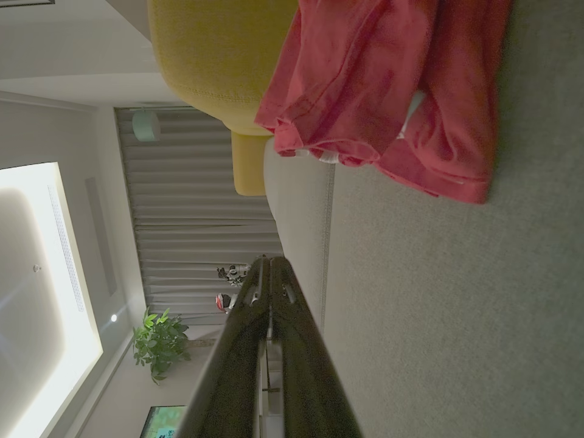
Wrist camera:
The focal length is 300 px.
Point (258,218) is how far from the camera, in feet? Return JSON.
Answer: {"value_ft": 13}
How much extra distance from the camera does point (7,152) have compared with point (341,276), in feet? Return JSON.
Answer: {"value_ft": 6}
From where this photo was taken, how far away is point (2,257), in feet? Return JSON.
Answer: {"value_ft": 7}
